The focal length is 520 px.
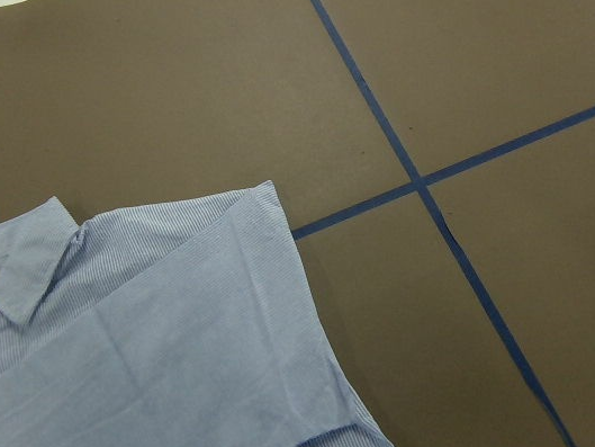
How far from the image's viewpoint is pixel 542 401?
16.17 inches

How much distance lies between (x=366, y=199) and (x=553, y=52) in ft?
0.845

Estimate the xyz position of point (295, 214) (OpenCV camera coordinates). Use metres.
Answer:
(-0.002, -0.008, 0.483)

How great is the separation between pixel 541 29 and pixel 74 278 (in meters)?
0.529

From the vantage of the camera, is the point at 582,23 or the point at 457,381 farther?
the point at 582,23

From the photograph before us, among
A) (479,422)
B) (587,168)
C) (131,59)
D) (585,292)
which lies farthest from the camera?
(131,59)

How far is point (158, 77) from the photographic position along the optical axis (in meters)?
0.552

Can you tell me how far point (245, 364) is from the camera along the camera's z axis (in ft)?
1.418

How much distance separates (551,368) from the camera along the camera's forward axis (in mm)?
419

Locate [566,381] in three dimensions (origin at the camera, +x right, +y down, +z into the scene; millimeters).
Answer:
(213, 125, 415)

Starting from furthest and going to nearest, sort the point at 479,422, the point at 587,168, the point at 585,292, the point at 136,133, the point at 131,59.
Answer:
the point at 131,59, the point at 136,133, the point at 587,168, the point at 585,292, the point at 479,422

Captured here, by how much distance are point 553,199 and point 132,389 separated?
0.403m

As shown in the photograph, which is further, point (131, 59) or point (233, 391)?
point (131, 59)

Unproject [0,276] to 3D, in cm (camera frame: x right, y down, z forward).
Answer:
(-27.0, 4.8, 47.2)

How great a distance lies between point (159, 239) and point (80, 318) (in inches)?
3.75

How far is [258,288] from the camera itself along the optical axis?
45.5cm

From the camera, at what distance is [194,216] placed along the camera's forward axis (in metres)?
0.486

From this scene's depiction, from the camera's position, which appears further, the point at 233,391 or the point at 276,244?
the point at 276,244

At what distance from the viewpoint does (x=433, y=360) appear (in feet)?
1.398

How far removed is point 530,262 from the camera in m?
0.452

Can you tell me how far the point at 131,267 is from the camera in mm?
472

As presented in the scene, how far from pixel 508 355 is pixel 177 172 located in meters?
0.339

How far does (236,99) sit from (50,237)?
22.5cm
